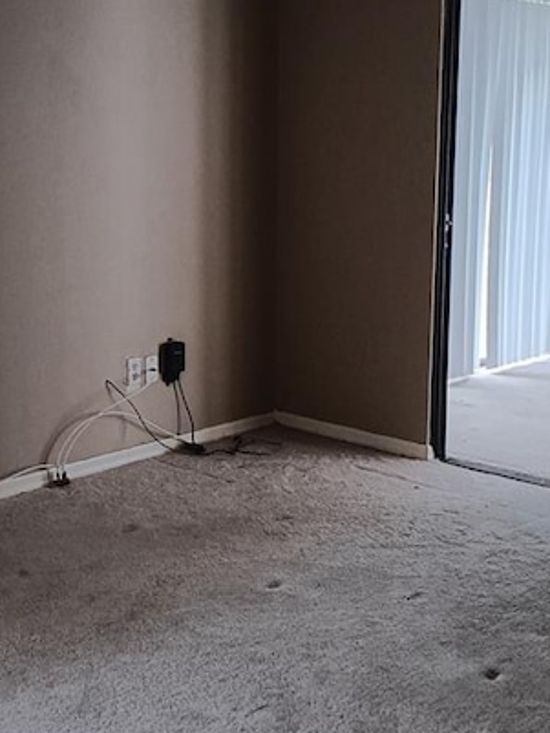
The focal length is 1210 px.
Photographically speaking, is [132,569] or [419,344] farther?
[419,344]

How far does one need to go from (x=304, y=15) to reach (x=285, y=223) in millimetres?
907

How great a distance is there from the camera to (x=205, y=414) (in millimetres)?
5254

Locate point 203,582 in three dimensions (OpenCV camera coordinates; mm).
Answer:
(-218, 655, 3693)

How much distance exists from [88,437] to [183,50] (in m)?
1.62

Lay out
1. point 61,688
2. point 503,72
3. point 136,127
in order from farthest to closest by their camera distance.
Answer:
point 503,72 > point 136,127 > point 61,688

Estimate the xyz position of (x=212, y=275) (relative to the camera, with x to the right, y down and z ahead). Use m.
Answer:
(-0.27, -0.40, 5.19)

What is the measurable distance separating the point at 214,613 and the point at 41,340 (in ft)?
4.97

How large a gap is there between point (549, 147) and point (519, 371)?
1.30 metres

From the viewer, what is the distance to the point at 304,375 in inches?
214

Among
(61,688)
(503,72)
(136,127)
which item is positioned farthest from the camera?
(503,72)

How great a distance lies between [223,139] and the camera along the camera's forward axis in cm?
512

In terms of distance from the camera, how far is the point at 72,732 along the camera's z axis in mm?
2806

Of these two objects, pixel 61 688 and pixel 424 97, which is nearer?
pixel 61 688

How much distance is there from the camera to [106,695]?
9.76ft

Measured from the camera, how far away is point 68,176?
4524 millimetres

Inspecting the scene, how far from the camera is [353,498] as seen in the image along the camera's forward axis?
4517mm

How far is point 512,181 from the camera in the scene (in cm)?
667

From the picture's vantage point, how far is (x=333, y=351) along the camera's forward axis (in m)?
5.30

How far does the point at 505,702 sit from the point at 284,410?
270 centimetres

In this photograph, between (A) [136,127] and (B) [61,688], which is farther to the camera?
(A) [136,127]

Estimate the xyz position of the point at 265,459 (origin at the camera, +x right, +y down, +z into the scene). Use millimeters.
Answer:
(-39, 382, 4980)

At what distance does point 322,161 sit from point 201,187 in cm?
54
